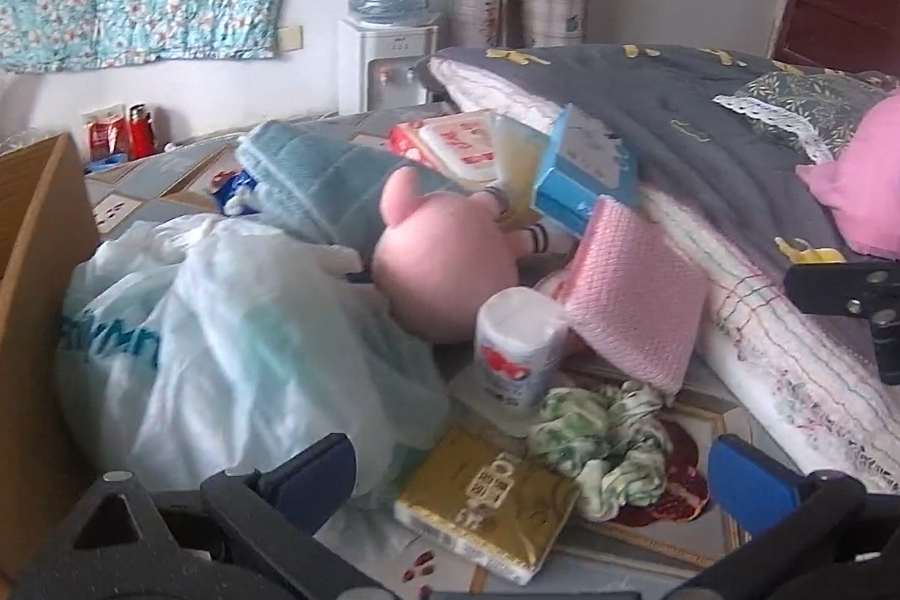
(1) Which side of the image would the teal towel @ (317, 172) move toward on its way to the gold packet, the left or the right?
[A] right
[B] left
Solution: A
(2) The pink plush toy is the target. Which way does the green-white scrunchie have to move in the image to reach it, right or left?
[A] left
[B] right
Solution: A
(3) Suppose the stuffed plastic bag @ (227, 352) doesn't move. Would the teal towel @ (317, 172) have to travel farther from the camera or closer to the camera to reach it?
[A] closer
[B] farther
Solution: A
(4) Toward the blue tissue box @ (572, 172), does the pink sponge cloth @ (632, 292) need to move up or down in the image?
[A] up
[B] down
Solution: A
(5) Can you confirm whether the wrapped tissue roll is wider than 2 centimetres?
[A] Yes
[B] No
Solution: A
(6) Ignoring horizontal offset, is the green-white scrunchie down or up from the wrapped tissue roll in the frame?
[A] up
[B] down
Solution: B
